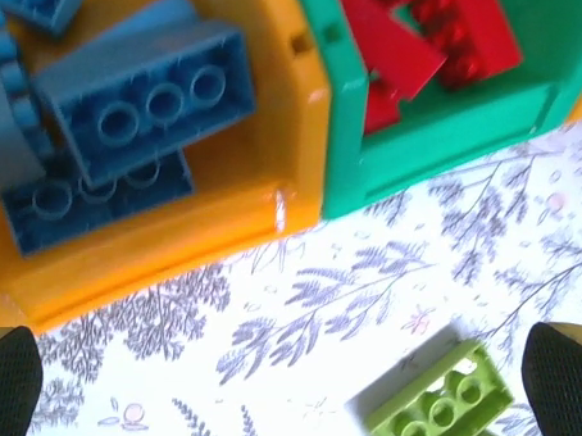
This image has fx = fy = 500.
Q: After going 79mm forward, am I still short of the green bin @ [459, 132]? Reply YES or NO.
A: YES.
Q: Across and up/down, how far is the light green lego @ [440, 410] from where the TCP is pointing? (in mm) Leave out the unit. Positive means right and up.
A: (72, -120)
Q: how far left or right do the fingers have to go to be in line with the green bin @ [459, 132]
(in mm) Leave out the unit. Positive means right.
A: 72
Q: What's the depth to the light green lego @ [440, 410]? (in mm) Leave out the unit.
A: 218
